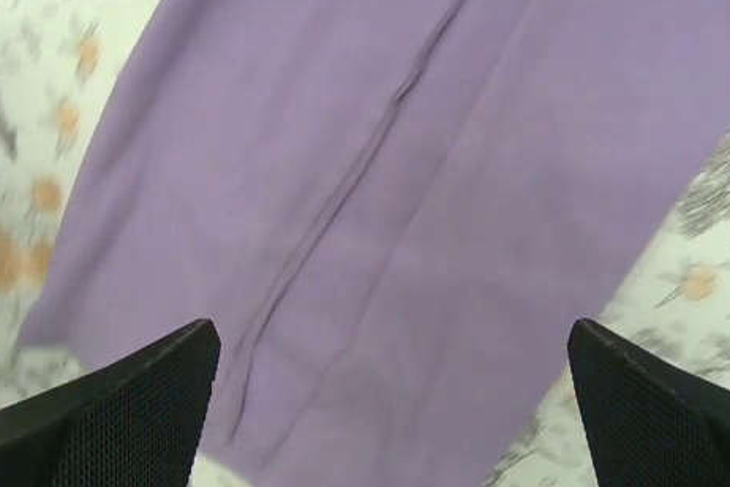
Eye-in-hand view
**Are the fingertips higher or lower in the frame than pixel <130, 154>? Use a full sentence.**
In the frame, the fingertips appear lower than pixel <130, 154>.

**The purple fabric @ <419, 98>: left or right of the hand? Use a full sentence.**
To reach the purple fabric @ <419, 98>, the hand has to go right.

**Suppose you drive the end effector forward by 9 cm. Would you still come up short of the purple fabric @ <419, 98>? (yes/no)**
Yes

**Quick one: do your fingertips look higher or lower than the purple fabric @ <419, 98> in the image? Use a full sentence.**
In the image, the fingertips appear lower than the purple fabric @ <419, 98>.

